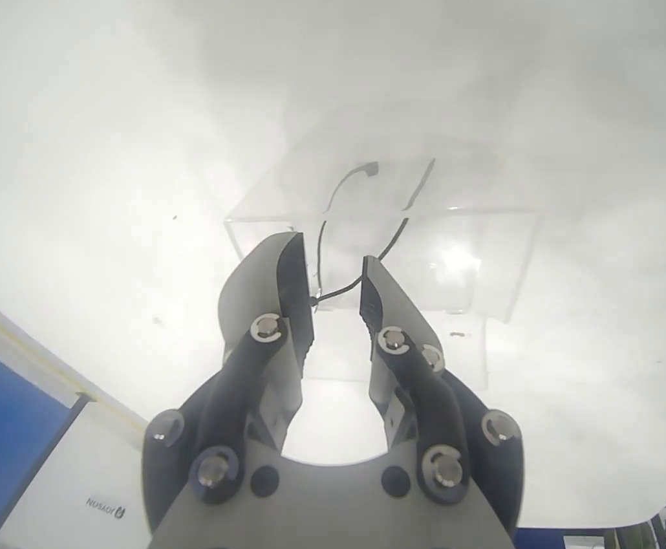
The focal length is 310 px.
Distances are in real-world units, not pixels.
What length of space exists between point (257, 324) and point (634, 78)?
0.138 meters

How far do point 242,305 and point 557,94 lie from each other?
0.120 metres

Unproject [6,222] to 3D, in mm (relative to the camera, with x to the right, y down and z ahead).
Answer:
(-213, -33, 189)

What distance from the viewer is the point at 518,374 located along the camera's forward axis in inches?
7.68

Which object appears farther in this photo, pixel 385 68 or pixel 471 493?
pixel 385 68

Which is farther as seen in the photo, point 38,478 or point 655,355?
point 38,478

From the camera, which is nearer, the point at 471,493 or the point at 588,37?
the point at 471,493

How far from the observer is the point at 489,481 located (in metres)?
0.062

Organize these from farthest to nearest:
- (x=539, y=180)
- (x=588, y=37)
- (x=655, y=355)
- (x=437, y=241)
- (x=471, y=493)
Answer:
(x=655, y=355) → (x=437, y=241) → (x=539, y=180) → (x=588, y=37) → (x=471, y=493)

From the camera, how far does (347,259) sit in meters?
0.158

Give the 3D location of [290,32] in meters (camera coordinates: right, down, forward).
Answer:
(-0.014, -0.079, 0.097)

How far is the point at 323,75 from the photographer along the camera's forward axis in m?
0.104

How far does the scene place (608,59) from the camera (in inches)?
3.31

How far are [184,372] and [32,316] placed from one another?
14.5 centimetres

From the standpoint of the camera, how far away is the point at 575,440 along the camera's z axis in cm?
23.9

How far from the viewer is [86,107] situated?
0.421ft

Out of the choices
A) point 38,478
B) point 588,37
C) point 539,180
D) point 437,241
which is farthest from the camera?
point 38,478

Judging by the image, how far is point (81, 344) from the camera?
0.284m

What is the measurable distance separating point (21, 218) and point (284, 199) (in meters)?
0.179

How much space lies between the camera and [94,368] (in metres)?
0.313

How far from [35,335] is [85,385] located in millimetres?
2855

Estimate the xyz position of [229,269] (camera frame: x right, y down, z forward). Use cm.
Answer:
(-6.0, -0.3, 17.9)

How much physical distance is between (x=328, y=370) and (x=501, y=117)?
0.635 feet
